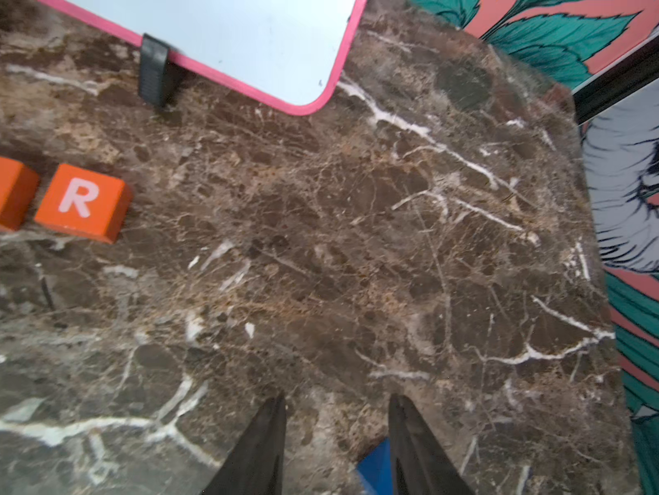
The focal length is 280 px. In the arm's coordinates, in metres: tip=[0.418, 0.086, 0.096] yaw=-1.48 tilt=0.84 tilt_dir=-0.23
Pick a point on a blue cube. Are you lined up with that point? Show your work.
Blue cube: at (375, 467)
Going straight down, the gripper lands at: (289, 386)
Offset right in the image ≈ 0.057 m
Offset up in the image ≈ -0.044 m
Image right, in the arm's axes = (cos(yaw), sin(yaw)) = (cos(-1.48), sin(-1.48)) = (0.091, -0.996)
Image up, in the arm's axes = (-sin(yaw), cos(yaw)) = (0.996, 0.091)
Move = offset right × image right + offset up × image up = 0.057 × (0.091, -0.996) + (-0.044) × (0.996, 0.091) = (-0.039, -0.061) m
Goal = tip + move = (0.418, 0.086) + (-0.039, -0.061) = (0.379, 0.025) m
Distance to move = √((-0.039)² + (-0.061)²) = 0.072 m
Lined up (within 0.02 m)? 0.072 ≥ 0.02, so no
